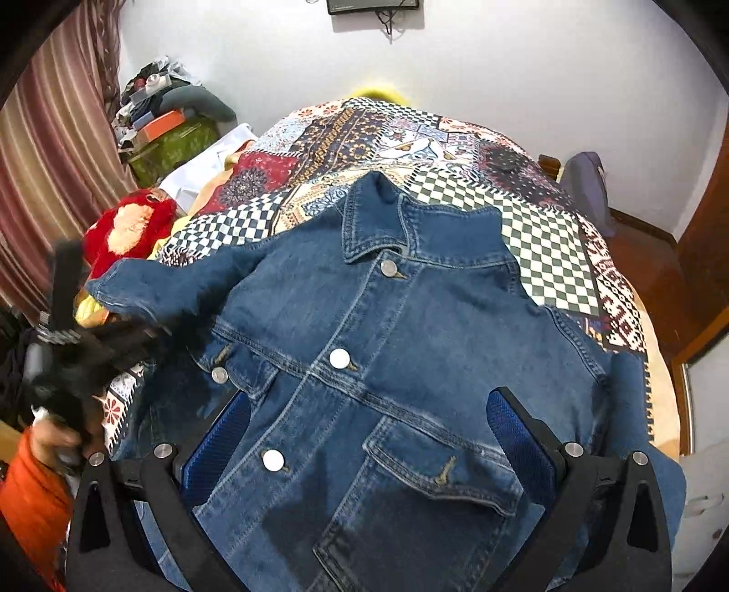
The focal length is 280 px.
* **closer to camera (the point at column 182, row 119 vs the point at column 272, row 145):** point at column 272, row 145
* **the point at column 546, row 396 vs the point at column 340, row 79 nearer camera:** point at column 546, row 396
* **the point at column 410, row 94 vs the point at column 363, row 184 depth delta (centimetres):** 78.0
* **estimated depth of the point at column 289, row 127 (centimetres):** 55.8
